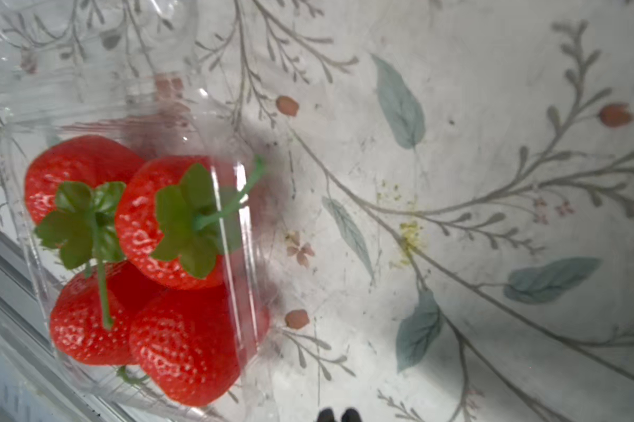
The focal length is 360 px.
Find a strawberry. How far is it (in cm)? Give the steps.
Location: (181, 329)
Edge pixels: (132, 356), (235, 340)
Size in pixels = √((235 − 132)² + (356 − 340)²) = 104 px
True size ≈ 3.2 cm
Distance = focal length × true size / size in pixels = 360 × 3.2 / 104 = 11.1 cm
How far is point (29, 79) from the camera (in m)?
0.154
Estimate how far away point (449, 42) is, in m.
0.092
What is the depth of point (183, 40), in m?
0.120
